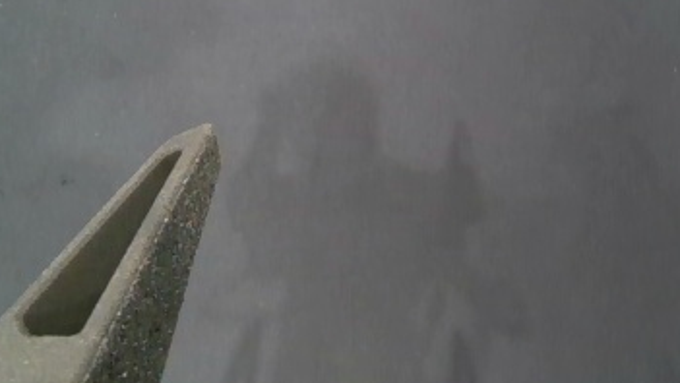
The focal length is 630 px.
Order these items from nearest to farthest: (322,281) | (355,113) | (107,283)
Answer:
(107,283)
(322,281)
(355,113)

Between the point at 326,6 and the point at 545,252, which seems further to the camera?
the point at 326,6

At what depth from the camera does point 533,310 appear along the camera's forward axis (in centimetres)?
32.5

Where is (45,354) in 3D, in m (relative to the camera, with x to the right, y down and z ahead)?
(-0.034, 0.019, 0.077)

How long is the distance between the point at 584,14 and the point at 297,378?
0.896ft

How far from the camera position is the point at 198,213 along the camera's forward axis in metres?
0.12

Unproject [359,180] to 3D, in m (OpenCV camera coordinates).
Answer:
(0.011, -0.006, 0.334)

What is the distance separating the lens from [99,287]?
92 millimetres

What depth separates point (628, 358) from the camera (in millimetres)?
323

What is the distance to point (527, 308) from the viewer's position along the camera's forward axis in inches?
12.79

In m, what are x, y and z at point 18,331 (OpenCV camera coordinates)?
(-0.039, 0.017, 0.081)

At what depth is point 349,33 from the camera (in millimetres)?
356

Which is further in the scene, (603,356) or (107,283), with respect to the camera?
(603,356)

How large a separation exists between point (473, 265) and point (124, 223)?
0.829 ft

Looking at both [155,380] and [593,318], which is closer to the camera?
[155,380]

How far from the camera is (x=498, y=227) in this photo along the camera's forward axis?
1.100 feet

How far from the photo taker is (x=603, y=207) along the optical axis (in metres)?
0.34

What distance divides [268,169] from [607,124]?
19.9 cm

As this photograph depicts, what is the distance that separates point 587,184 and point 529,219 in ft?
0.14

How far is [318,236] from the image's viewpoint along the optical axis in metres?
0.32

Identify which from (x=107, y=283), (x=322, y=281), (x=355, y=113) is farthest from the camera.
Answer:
(x=355, y=113)

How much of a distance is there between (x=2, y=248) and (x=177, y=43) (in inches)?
5.17

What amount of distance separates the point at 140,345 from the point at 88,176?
249 millimetres
